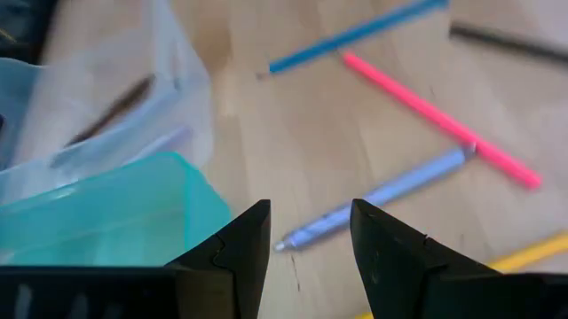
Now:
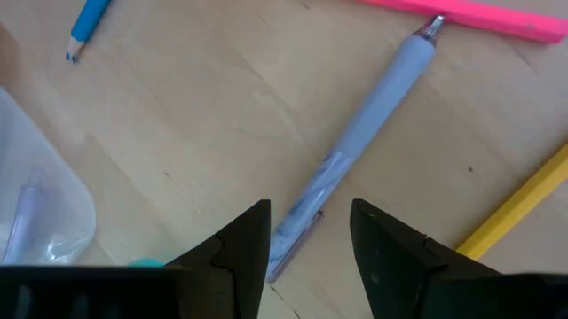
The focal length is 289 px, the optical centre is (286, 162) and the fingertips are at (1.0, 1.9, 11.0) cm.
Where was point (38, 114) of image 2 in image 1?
[217, 93]
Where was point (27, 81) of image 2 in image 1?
[223, 76]
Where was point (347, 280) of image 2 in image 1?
[350, 272]
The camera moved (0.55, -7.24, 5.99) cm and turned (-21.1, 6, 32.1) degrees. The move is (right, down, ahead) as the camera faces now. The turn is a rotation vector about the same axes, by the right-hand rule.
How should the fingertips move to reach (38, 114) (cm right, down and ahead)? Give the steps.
Match in image 1: (217, 93)
Lens distortion: small
With the camera's turn undone = (217, 93) rotated by (21.1, -6, -32.1) degrees = (109, 35)
Shift in y = 35 − 114 = -79 px
Pixels from centre = 35 − 162 = -127 px
Depth = (focal length × move down − pixels from centre × move ahead) / shift = (289 × (-7.24) − (-127) × 5.99) / (-79) = (-2092.36 − (-760.73)) / (-79) = -1331.63 / (-79) = 16.9 cm
Right of the camera ≈ -14.8 cm
Down from the camera ≈ -2.8 cm
From the fingertips = (right, down, depth) − fingertips = (-14.8, -2.8, 16.9) − (1.0, 1.9, 11.0) = (-15.8, -4.7, 5.9) cm
Would the fingertips close on that exact spot? no
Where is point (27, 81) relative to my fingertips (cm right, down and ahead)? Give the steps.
Match in image 1: (223, 76)
Lens distortion: small
With the camera's turn undone = (223, 76) rotated by (21.1, -6, -32.1) degrees = (100, 11)
Shift in x = 100 − 27 = 73 px
Pixels from centre = 100 − 286 = -186 px
Depth = (focal length × move right − pixels from centre × move ahead) / shift = (289 × 0.55 − (-186) × 5.99) / 73 = (158.95 − (-1114.14)) / 73 = 1273.09 / 73 = 17.4 cm
Right of the camera ≈ -15.9 cm
Down from the camera ≈ -4.9 cm
From the fingertips = (right, down, depth) − fingertips = (-15.9, -4.9, 17.4) − (1.0, 1.9, 11.0) = (-16.9, -6.8, 6.4) cm
Would the fingertips close on that exact spot? no
